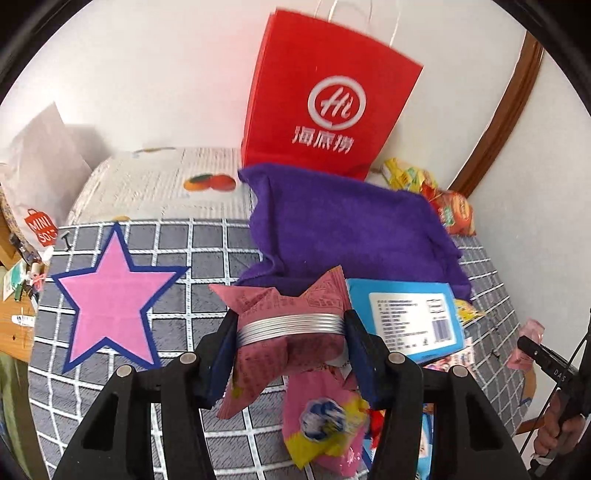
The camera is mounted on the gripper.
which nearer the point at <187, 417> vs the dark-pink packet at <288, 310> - the point at <187, 417>
